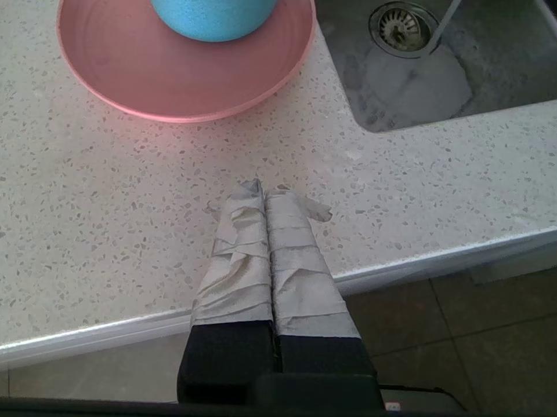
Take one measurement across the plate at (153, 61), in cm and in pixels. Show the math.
Real size: about 16.4 cm
Edge pixels: (66, 61), (301, 61)
Apparent size = 301 - 66 = 235 px
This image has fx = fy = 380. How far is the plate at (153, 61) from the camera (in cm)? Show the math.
Depth = focal length * real size / apparent size = 380 * 16.4 / 235 = 26.5 cm
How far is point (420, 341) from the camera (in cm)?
85.4
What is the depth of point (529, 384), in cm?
82.0
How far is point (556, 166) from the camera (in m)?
0.279
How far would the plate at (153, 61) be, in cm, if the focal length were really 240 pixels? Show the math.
Depth = focal length * real size / apparent size = 240 * 16.4 / 235 = 16.7 cm
